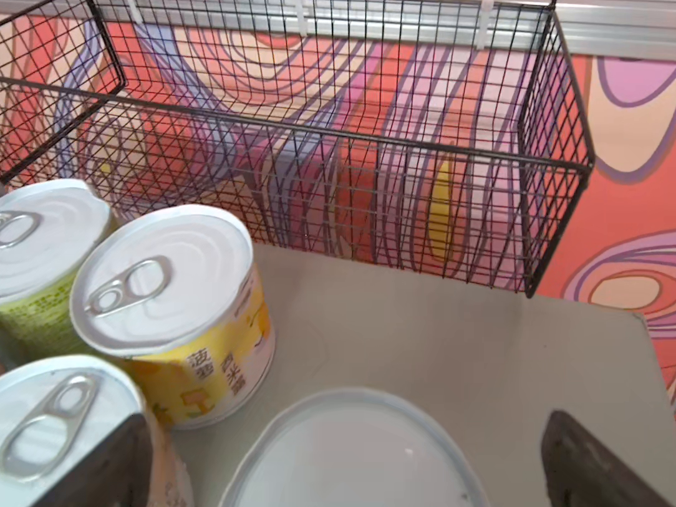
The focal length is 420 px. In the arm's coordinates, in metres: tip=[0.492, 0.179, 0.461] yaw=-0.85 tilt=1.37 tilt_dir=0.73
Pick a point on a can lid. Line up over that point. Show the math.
Can lid: pixel (353, 489)
Where the gripper would land: (340, 494)
Gap right in the picture ~ 0.004 m
Gap up in the picture ~ 0.002 m
Picture right, in the arm's axes = (cos(yaw), sin(yaw)) = (cos(-0.85), sin(-0.85)) = (0.660, -0.751)
Picture up, in the arm's axes = (-sin(yaw), cos(yaw)) = (0.751, 0.660)
Move = gap right * picture right + gap up * picture up = 0.004 * (0.660, -0.751) + 0.002 * (0.751, 0.660) = (0.004, -0.002) m
Goal = tip + move = (0.492, 0.179) + (0.004, -0.002) = (0.496, 0.177) m
Length of the move = sqrt(0.004**2 + (-0.002)**2) = 0.004 m
Lined up already (within 0.02 m)? 0.004 < 0.02, so yes
